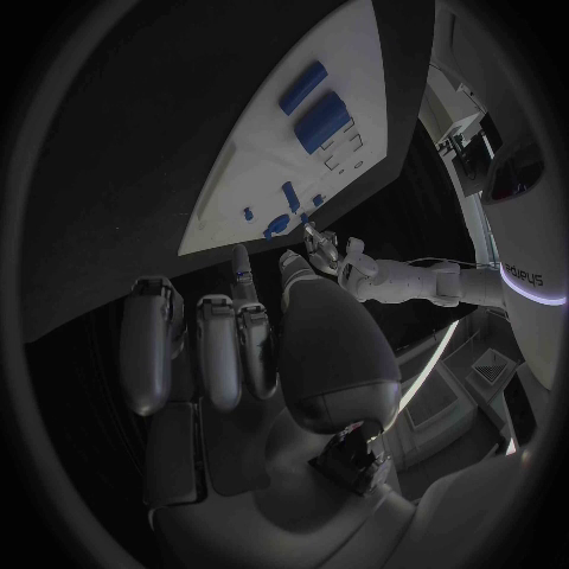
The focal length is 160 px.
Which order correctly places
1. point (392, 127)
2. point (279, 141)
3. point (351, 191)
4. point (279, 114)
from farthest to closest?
point (351, 191), point (392, 127), point (279, 141), point (279, 114)

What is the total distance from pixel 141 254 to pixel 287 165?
26.3 centimetres

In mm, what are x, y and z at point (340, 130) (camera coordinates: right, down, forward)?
(84, -170, 173)

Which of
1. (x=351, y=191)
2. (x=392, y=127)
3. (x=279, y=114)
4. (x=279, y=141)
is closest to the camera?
(x=279, y=114)

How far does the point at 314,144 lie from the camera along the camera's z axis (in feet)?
0.502

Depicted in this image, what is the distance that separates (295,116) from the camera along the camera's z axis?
142mm

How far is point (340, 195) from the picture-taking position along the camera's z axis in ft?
1.528

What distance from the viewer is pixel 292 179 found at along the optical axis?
23.8 cm

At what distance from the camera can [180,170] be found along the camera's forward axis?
0.456 feet

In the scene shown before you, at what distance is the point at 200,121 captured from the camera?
107mm

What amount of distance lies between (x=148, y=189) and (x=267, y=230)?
31.1 cm

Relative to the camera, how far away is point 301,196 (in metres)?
0.330

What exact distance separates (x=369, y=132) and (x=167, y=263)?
0.438m

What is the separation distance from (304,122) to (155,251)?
0.280 m

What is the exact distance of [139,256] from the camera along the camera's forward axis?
20.6 centimetres

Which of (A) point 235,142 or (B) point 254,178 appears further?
(B) point 254,178

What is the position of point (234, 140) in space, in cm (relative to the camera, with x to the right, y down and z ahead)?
(-4.9, -12.1, 13.8)

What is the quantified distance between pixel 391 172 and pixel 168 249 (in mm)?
727

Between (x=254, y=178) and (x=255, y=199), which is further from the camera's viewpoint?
(x=255, y=199)

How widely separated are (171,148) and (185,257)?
23.7 cm

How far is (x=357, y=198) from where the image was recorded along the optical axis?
0.586 metres

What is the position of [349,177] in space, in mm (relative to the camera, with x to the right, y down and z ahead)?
(173, -214, 345)
